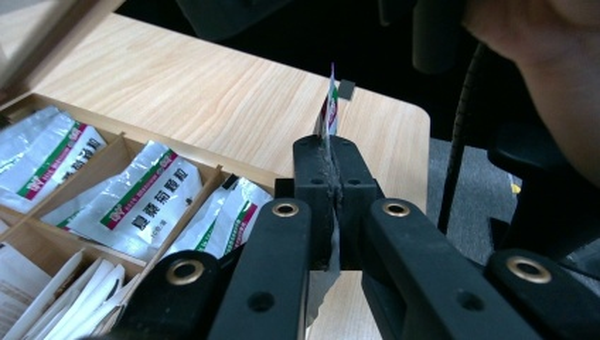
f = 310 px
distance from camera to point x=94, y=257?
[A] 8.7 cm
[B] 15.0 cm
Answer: B
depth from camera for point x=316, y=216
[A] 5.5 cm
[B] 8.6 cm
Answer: B
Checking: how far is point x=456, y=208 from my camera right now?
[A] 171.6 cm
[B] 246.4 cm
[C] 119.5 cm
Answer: C
